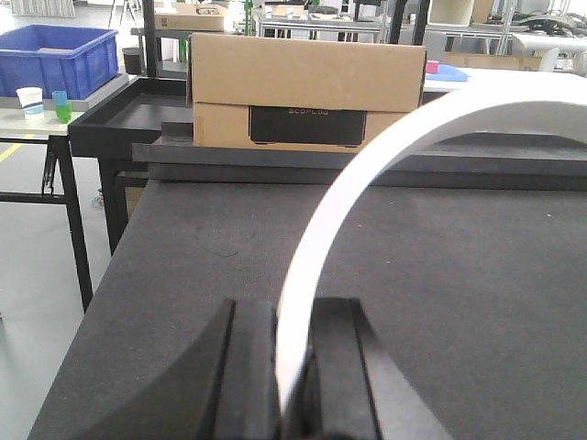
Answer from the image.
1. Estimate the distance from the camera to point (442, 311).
64.5 cm.
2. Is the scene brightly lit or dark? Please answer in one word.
Bright
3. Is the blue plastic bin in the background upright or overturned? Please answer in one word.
Upright
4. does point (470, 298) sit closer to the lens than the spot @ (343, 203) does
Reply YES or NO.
NO.
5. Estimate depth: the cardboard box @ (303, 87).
92.9 cm.
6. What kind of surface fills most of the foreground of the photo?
A flat, dark grey or black tabletop fills most of the foreground.
